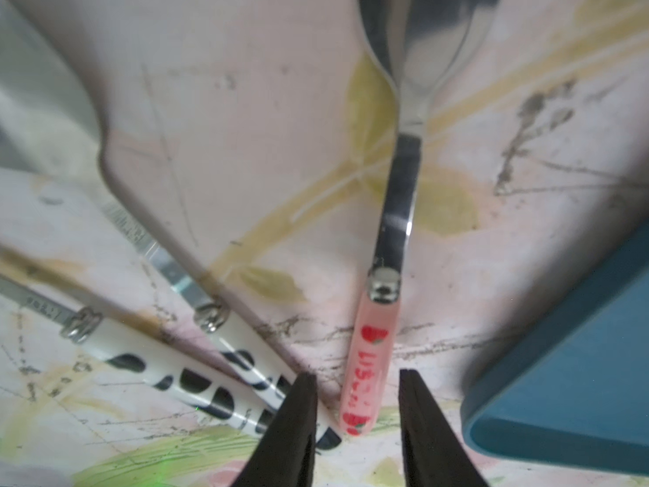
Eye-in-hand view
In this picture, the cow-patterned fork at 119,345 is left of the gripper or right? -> left
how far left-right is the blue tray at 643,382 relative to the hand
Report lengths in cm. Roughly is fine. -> right: 11
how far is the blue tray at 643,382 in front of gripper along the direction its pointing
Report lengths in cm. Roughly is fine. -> 1
